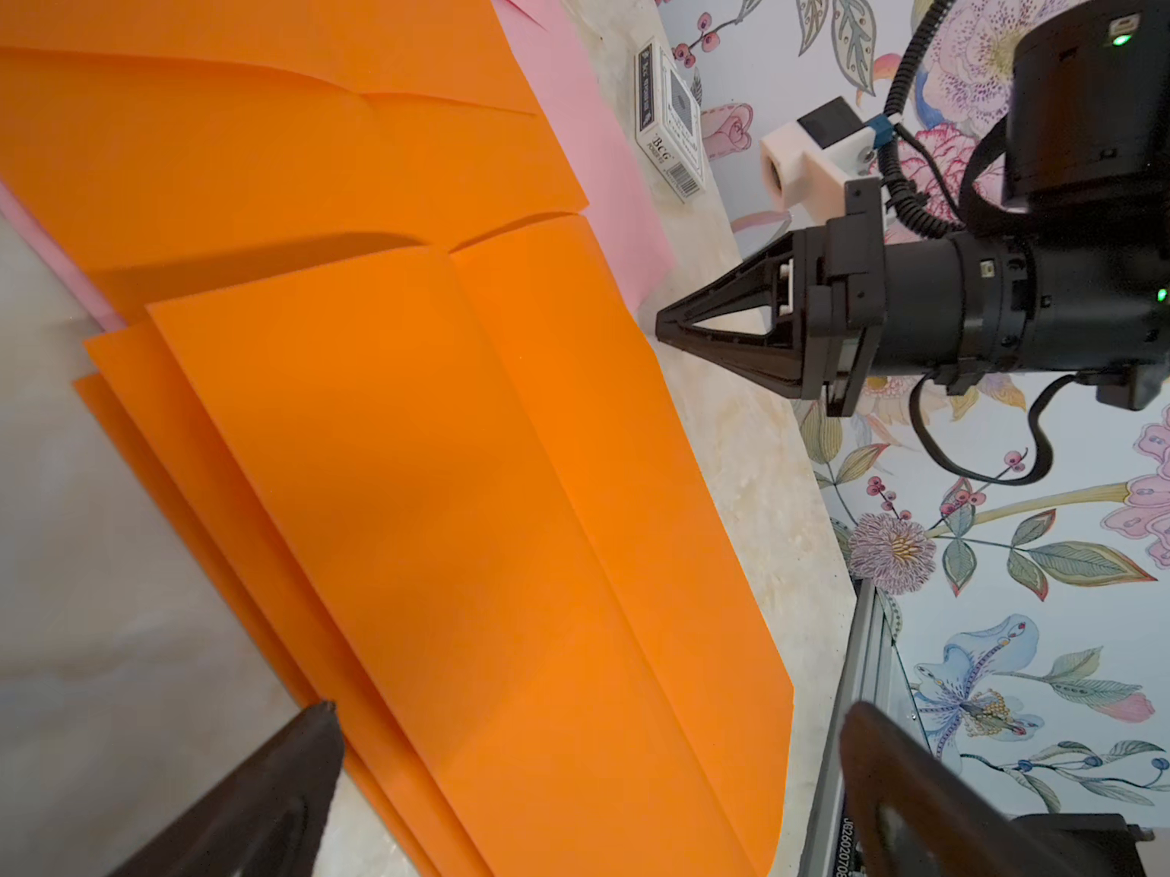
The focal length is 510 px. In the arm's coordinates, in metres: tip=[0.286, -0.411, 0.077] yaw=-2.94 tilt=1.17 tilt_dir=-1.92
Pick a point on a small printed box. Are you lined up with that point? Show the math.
Small printed box: at (667, 112)
Going straight down, the gripper lands at: (407, 726)
Offset right in the picture ≈ 0.127 m
Offset up in the picture ≈ 0.347 m
Picture right, in the arm's axes = (cos(yaw), sin(yaw)) = (cos(-2.94), sin(-2.94)) = (-0.980, -0.200)
Picture up, in the arm's axes = (-sin(yaw), cos(yaw)) = (0.200, -0.980)
Move = offset right * picture right + offset up * picture up = 0.127 * (-0.980, -0.200) + 0.347 * (0.200, -0.980) = (-0.055, -0.365) m
Goal = tip + move = (0.286, -0.411) + (-0.055, -0.365) = (0.231, -0.776) m
Length of the move = sqrt((-0.055)^2 + (-0.365)^2) = 0.369 m
Lined up (within 0.02 m)? 0.369 >= 0.02, so no
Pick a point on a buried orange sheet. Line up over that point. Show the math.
Buried orange sheet: at (398, 470)
Going straight down, the gripper lands at: (407, 726)
Offset right in the picture ≈ -0.013 m
Offset up in the picture ≈ 0.061 m
Picture right, in the arm's axes = (cos(yaw), sin(yaw)) = (cos(-2.94), sin(-2.94)) = (-0.980, -0.200)
Picture up, in the arm's axes = (-sin(yaw), cos(yaw)) = (0.200, -0.980)
Move = offset right * picture right + offset up * picture up = -0.013 * (-0.980, -0.200) + 0.061 * (0.200, -0.980) = (0.025, -0.057) m
Goal = tip + move = (0.286, -0.411) + (0.025, -0.057) = (0.311, -0.468) m
Length of the move = sqrt(0.025^2 + (-0.057)^2) = 0.062 m
Lined up before the move (within 0.02 m)? 0.062 >= 0.02, so no
